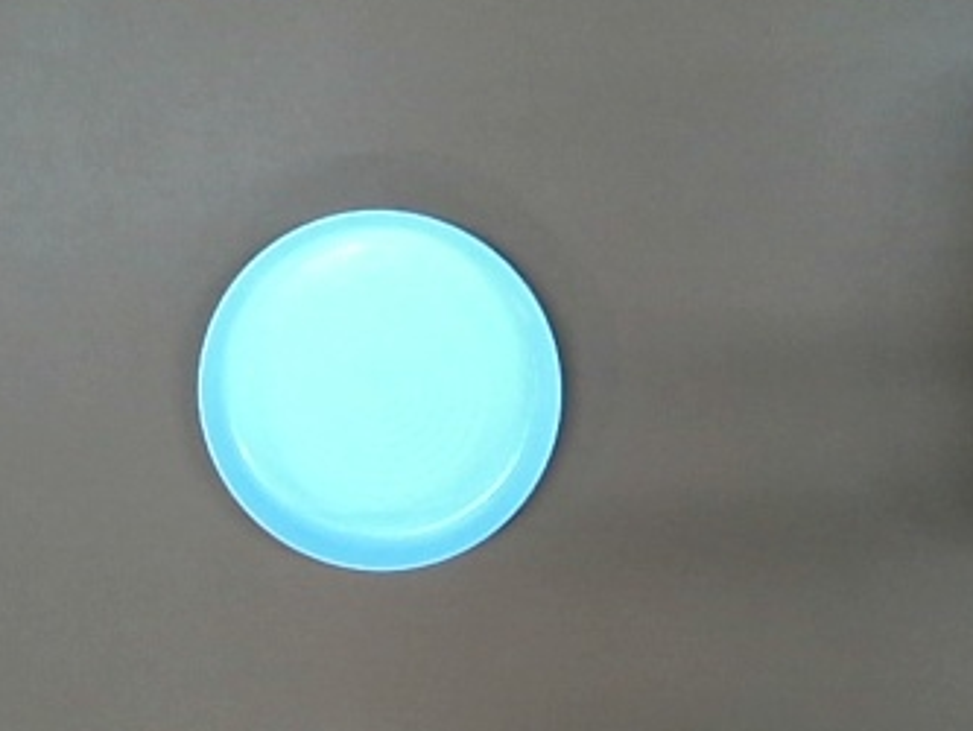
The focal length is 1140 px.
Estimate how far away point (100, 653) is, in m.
0.625
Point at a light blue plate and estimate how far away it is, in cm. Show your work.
Pixel: (378, 352)
Opposite edges: (200, 390), (559, 390)
Apparent size = 559 − 200 = 359 px
Real size ≈ 18.4 cm
Depth = focal length × real size / apparent size = 1140 × 18.4 / 359 = 58.4 cm
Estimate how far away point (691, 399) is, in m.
0.595
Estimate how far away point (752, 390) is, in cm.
59.3
